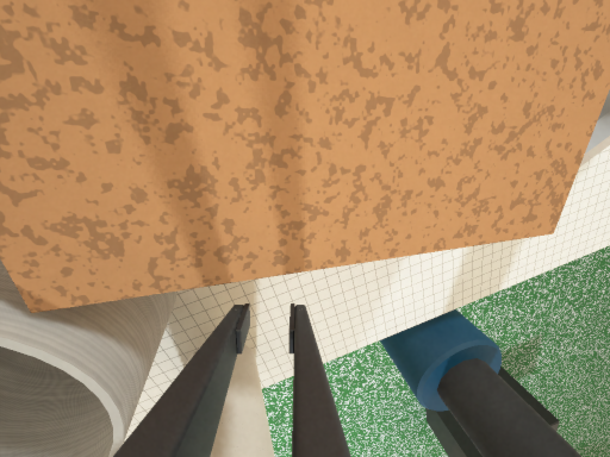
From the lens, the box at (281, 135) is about 6.9 centimetres away.
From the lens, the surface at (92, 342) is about 8.1 centimetres away.
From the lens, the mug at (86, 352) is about 7.8 centimetres away.
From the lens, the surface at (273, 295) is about 17.5 centimetres away.
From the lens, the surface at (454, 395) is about 21.1 centimetres away.
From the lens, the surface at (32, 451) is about 10.8 centimetres away.
